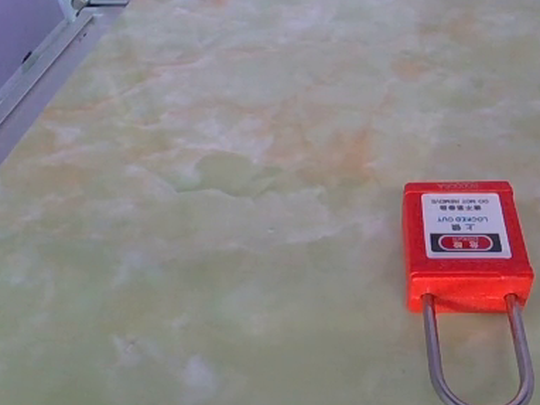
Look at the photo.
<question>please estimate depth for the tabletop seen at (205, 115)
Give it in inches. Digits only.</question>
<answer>11</answer>
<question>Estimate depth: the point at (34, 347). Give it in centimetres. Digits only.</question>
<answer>20</answer>
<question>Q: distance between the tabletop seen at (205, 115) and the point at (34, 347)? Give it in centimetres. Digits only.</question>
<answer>14</answer>
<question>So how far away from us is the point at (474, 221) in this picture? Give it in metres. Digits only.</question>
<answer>0.19</answer>
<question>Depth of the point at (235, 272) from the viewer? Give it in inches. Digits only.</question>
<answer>8</answer>
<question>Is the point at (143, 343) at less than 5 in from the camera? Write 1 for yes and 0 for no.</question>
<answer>0</answer>
